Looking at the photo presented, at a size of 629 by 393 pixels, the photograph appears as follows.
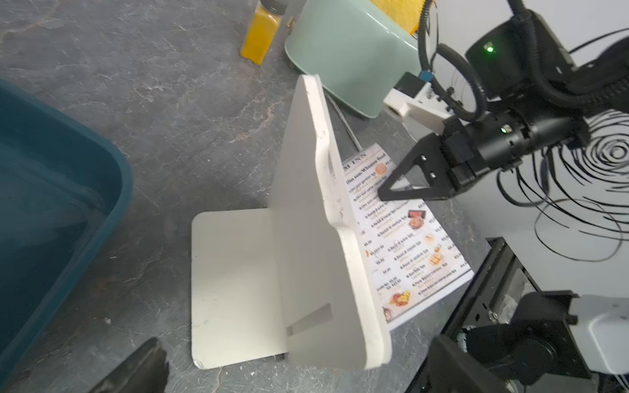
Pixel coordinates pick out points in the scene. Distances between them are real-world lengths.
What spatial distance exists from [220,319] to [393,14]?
19.25 inches

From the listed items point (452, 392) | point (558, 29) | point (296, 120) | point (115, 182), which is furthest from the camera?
point (558, 29)

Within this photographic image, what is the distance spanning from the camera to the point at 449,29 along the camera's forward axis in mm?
611

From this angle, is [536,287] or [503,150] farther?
[536,287]

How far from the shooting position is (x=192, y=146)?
357mm

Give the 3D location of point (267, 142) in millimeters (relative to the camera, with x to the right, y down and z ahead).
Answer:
(-75, -78, 429)

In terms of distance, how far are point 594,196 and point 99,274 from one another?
0.77 m

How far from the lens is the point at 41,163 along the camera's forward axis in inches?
9.79

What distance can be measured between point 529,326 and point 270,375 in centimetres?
30.7

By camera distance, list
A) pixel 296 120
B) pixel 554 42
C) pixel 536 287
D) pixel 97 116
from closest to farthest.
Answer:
1. pixel 296 120
2. pixel 554 42
3. pixel 97 116
4. pixel 536 287

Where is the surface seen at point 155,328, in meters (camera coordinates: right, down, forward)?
(-0.148, 0.114, 0.258)

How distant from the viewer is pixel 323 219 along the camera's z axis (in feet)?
0.53

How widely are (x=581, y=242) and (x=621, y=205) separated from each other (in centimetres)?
9.0

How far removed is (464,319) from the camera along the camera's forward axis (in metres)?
0.48

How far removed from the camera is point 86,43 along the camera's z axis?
337mm

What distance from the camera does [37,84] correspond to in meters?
0.29

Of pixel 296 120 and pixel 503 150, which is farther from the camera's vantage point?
pixel 503 150

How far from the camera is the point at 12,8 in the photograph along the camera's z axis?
306 mm

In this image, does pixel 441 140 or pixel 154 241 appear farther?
pixel 441 140

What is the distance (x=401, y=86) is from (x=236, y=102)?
244 mm

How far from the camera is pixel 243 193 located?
36.9 centimetres

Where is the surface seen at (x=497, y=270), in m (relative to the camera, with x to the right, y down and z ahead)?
(0.359, 0.136, 0.596)

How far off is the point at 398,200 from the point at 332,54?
28.5 cm
